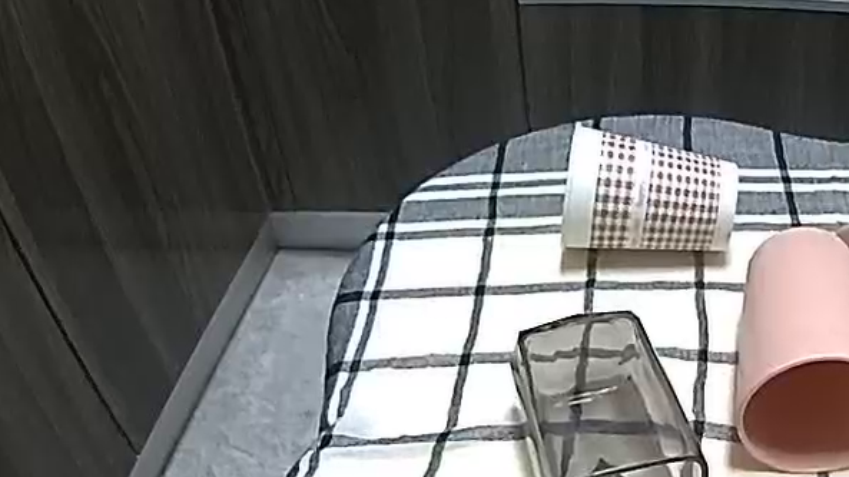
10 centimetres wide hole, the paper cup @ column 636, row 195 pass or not Yes
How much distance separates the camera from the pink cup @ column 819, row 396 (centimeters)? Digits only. 39.5
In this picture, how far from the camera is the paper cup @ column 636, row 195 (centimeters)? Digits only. 47.5
